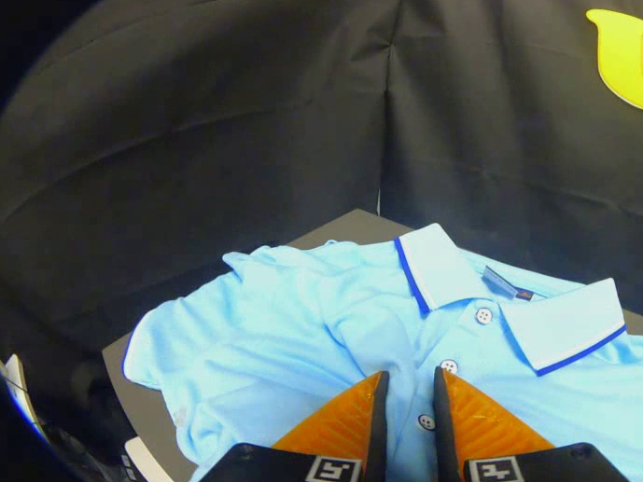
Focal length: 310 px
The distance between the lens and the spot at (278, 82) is 21.8 inches.
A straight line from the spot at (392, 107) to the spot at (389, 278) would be 25.3 inches long.
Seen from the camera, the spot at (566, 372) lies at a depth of 4.1 inches.
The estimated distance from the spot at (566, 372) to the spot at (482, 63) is 28.0 inches.
